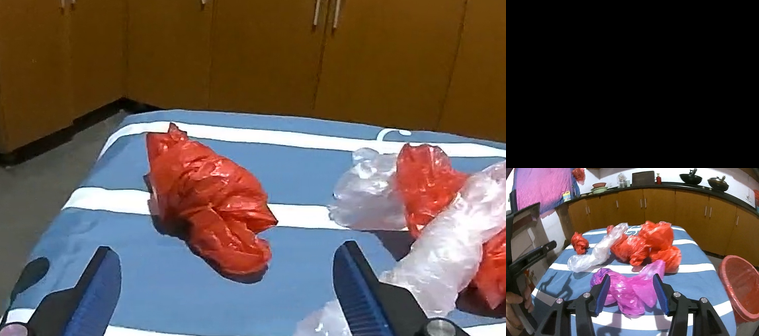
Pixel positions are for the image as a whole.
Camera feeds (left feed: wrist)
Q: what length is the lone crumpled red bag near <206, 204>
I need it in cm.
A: Roughly 11 cm.
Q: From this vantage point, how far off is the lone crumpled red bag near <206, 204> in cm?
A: Roughly 26 cm.
